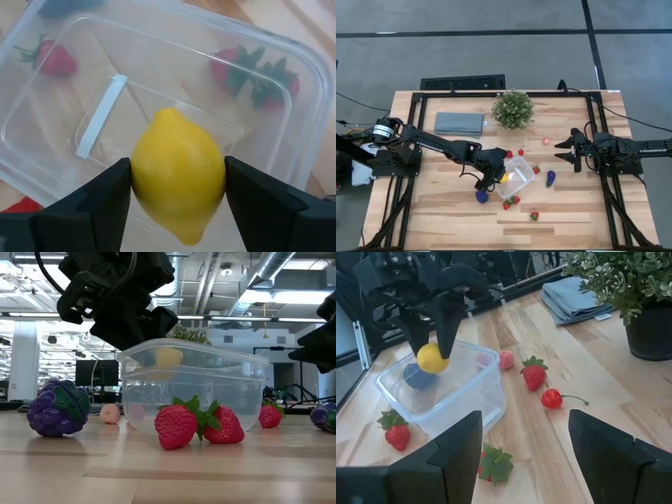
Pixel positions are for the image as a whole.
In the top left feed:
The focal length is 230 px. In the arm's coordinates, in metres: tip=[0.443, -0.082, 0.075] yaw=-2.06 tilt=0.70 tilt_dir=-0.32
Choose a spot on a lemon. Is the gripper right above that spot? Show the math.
Lemon: at (178, 174)
Spot straight below the gripper: (176, 168)
Offset right in the image ≈ 0.002 m
Offset up in the image ≈ -0.006 m
Image right, in the arm's axes = (cos(yaw), sin(yaw)) = (cos(-2.06), sin(-2.06)) = (-0.470, -0.883)
Image up, in the arm's axes = (-sin(yaw), cos(yaw)) = (0.883, -0.470)
Move = offset right · image right + offset up · image up = 0.002 · (-0.470, -0.883) + (-0.006) · (0.883, -0.470) = (-0.006, 0.001) m
New position = tip + move = (0.443, -0.082) + (-0.006, 0.001) = (0.437, -0.081) m
Distance to move = √((-0.006)² + 0.001²) = 0.006 m
Lined up (within 0.02 m)? 0.006 < 0.02, so yes
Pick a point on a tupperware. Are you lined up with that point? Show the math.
Tupperware: at (138, 98)
Spot straight below the gripper: (176, 168)
Offset right in the image ≈ -0.035 m
Offset up in the image ≈ 0.075 m
Image right, in the arm's axes = (cos(yaw), sin(yaw)) = (cos(-2.06), sin(-2.06)) = (-0.470, -0.883)
Image up, in the arm's axes = (-sin(yaw), cos(yaw)) = (0.883, -0.470)
Move = offset right · image right + offset up · image up = -0.035 · (-0.470, -0.883) + 0.075 · (0.883, -0.470) = (0.083, -0.004) m
New position = tip + move = (0.443, -0.082) + (0.083, -0.004) = (0.526, -0.086) m
Distance to move = √(0.083² + (-0.004)²) = 0.083 m
Lined up (within 0.02 m)? 0.083 ≥ 0.02, so no
